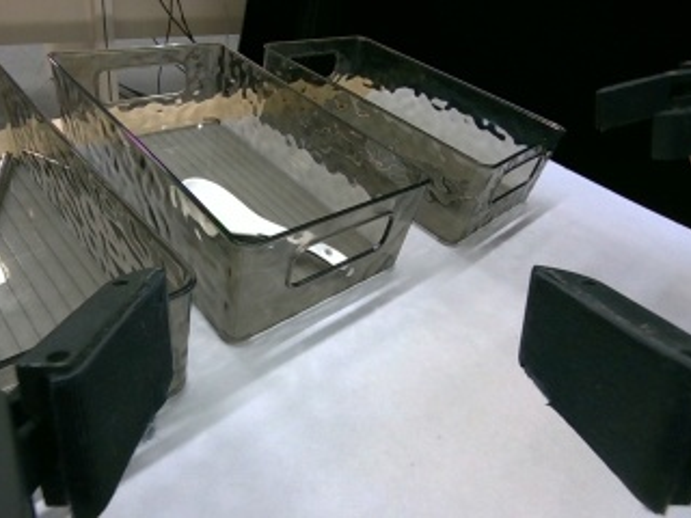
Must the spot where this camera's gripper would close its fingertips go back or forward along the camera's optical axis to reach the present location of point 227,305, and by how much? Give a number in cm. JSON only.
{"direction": "forward", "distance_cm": 13.2}

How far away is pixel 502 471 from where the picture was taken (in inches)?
9.72

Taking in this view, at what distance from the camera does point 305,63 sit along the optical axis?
0.518 metres

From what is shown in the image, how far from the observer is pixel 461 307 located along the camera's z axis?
33.9 cm

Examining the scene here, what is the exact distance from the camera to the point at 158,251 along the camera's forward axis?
0.210 metres

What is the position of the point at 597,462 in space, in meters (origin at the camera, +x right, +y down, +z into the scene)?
(0.137, 0.112, 0.265)

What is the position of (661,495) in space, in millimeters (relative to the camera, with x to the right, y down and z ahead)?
(44, 33, 68)

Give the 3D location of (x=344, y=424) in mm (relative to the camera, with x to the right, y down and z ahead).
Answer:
(-1, 87, 246)

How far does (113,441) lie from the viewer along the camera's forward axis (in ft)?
0.236

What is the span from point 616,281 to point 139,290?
42.5cm

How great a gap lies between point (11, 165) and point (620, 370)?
0.401 metres

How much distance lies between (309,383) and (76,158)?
0.588 ft

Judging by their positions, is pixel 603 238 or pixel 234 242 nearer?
pixel 234 242

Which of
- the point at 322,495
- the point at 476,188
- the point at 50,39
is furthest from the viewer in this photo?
the point at 50,39

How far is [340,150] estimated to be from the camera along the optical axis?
36.5 cm

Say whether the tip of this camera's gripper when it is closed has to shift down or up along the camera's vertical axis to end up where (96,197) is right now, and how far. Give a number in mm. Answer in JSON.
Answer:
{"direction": "up", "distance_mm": 41}

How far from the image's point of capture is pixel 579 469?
25.9 cm

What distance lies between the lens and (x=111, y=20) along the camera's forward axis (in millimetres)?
1526

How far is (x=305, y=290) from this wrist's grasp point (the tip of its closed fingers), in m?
0.168

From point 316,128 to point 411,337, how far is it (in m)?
0.182

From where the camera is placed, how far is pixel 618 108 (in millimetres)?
307

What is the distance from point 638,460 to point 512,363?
0.249 metres

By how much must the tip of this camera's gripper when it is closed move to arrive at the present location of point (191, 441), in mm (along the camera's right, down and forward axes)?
(-75, 80, 104)

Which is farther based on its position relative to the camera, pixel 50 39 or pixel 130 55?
pixel 50 39

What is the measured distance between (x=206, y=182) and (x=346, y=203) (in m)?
0.111

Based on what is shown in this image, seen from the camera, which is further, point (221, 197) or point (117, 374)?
point (221, 197)

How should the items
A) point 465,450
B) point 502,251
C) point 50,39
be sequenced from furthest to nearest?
point 50,39 → point 502,251 → point 465,450
